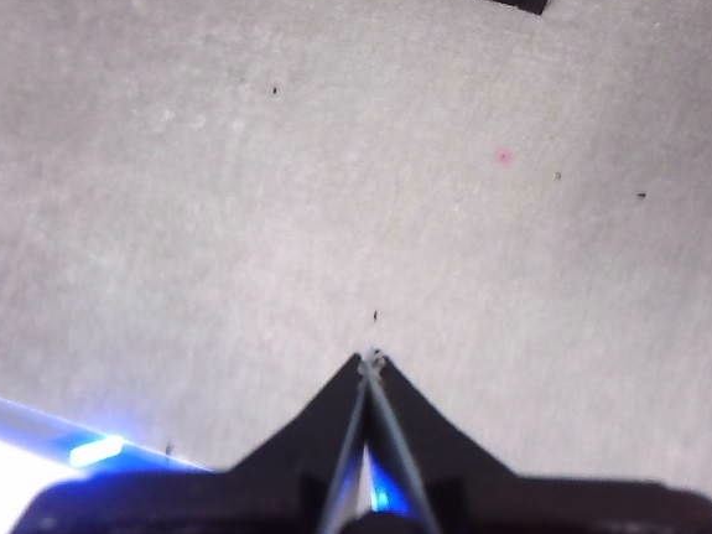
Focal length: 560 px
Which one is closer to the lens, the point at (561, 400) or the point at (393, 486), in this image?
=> point at (393, 486)
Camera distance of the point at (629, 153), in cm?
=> 35.2
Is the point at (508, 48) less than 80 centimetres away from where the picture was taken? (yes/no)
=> Yes
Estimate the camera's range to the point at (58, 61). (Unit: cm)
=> 39.4
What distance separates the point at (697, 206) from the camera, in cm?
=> 34.7
